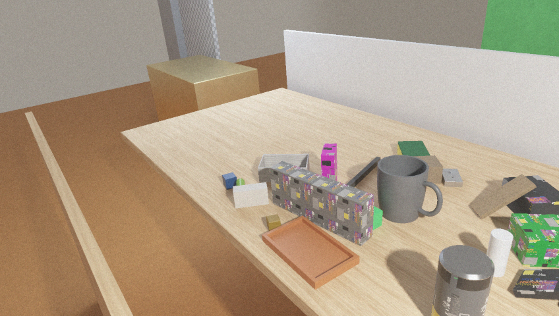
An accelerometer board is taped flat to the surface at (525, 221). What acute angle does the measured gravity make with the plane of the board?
Roughly 90°
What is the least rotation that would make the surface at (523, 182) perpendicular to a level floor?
Roughly 54°
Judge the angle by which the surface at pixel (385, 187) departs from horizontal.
Roughly 88°
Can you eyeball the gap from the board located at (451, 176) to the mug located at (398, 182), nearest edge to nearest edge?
Roughly 11.6 centimetres
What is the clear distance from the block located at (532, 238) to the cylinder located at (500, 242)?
Roughly 3.7 centimetres
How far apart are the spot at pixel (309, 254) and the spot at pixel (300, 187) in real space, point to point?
Roughly 14.5 centimetres
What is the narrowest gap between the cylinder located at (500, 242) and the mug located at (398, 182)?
Roughly 11.0 centimetres
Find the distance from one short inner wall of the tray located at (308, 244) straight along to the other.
Roughly 15.2 centimetres
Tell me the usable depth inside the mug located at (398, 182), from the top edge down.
Roughly 11.0 centimetres
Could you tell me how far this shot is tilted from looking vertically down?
Roughly 64°
